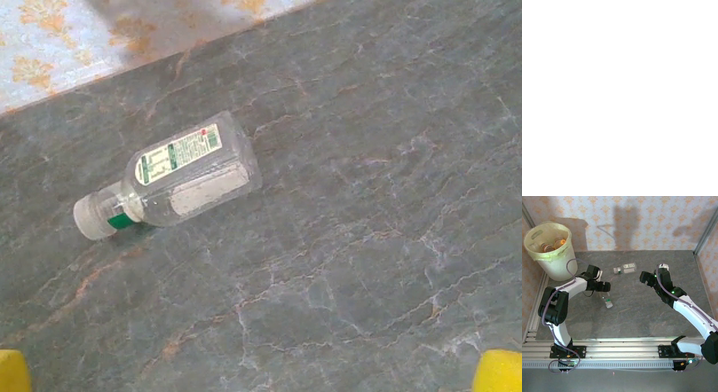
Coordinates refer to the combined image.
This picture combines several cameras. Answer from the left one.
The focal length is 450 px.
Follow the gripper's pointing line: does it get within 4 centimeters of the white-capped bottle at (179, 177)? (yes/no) no
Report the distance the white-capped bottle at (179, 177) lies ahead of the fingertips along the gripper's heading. around 25.7 centimeters
